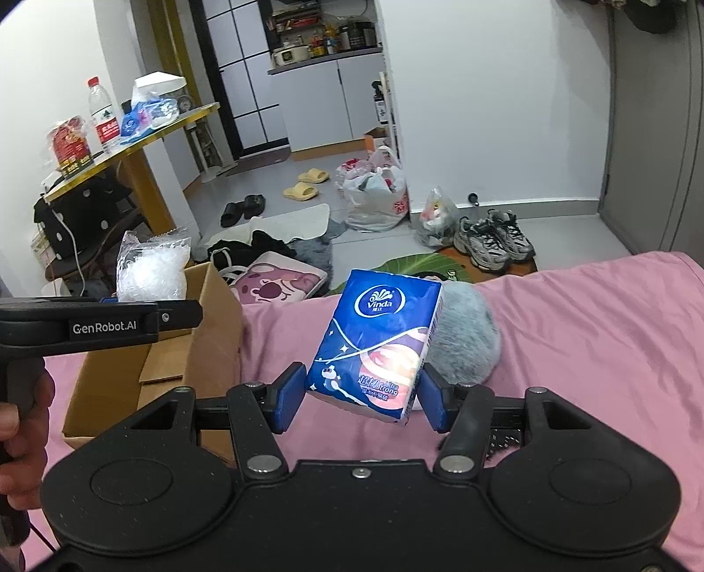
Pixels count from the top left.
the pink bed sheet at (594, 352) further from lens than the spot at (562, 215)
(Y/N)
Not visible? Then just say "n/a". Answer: N
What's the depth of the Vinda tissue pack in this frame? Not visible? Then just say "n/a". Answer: 13.7 centimeters
